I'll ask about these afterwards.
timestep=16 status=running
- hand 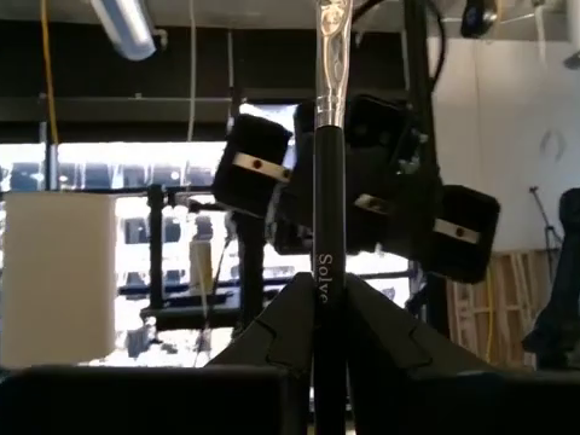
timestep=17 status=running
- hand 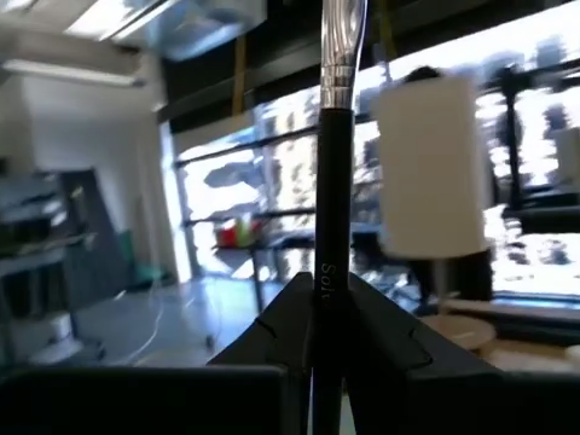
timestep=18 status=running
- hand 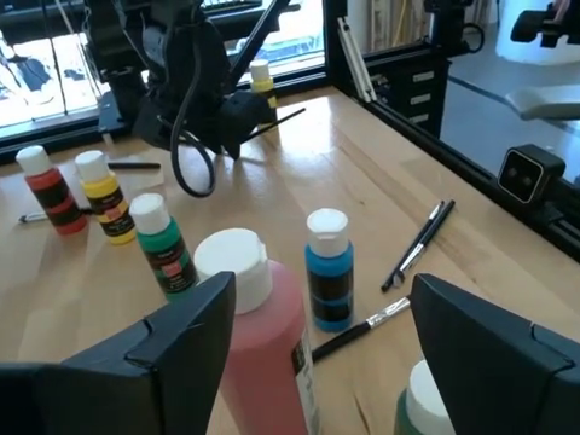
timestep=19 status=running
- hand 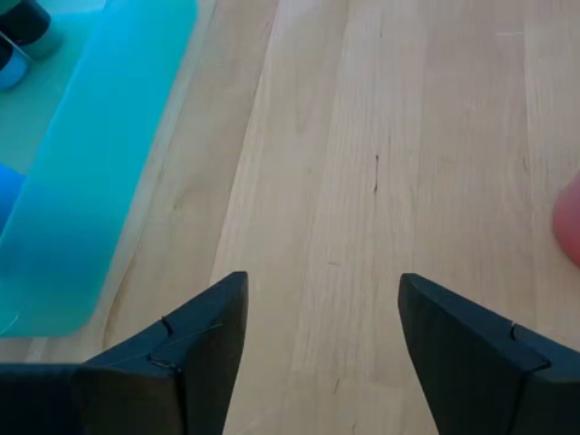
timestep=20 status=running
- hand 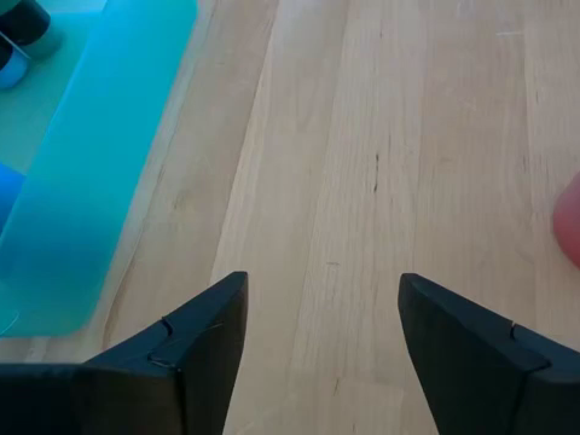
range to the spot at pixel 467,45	0.2 m
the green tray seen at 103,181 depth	0.2 m
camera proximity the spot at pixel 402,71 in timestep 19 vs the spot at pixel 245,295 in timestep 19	the spot at pixel 245,295 in timestep 19
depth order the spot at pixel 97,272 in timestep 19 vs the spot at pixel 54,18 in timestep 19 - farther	the spot at pixel 54,18 in timestep 19
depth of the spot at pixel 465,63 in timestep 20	0.2 m
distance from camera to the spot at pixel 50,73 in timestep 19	0.3 m
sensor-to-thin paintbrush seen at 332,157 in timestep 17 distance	0.1 m
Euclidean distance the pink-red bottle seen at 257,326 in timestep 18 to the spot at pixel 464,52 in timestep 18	0.8 m
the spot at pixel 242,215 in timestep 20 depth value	0.2 m
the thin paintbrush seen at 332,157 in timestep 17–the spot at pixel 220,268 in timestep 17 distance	4.9 m
